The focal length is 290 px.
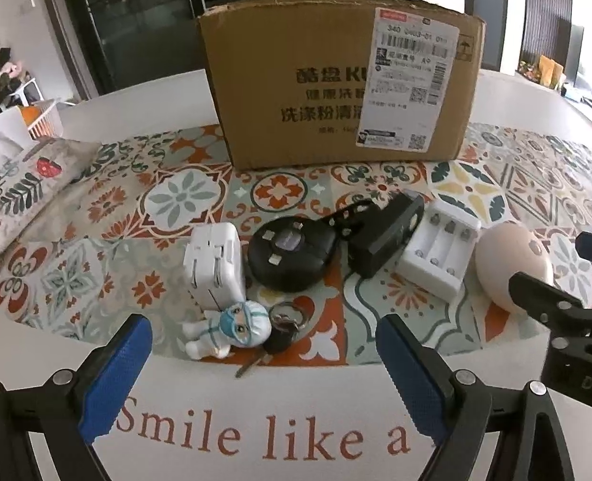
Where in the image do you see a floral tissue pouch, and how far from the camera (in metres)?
[24,194], 0.240 metres

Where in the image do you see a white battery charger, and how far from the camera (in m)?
(441,253), 0.196 m

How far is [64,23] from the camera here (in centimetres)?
89.7

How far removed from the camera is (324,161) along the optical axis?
271 mm

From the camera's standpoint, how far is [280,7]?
15.9cm

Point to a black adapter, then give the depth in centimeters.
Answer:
[386,237], 18.4 centimeters

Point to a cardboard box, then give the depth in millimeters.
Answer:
(341, 79), 206 millimeters

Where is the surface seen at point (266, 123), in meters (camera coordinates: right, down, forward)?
(-0.024, -0.100, 0.237)

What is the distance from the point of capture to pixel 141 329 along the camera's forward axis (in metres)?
0.098

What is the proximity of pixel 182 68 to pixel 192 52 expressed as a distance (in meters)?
0.124

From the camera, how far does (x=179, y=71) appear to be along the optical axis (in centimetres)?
138.7

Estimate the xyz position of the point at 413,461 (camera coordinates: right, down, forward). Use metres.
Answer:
(0.070, 0.121, 0.119)

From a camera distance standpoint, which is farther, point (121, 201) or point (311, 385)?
point (121, 201)

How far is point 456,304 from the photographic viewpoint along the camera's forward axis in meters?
0.179

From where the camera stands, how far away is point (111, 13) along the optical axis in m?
1.008

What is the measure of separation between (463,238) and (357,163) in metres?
0.126

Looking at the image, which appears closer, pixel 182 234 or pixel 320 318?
pixel 320 318

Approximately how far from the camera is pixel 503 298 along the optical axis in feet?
0.503

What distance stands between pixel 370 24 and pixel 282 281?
195mm

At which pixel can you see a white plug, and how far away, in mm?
(215,265), 156 mm

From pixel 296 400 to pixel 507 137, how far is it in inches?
16.45

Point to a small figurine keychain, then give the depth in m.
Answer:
[236,332], 0.154 m
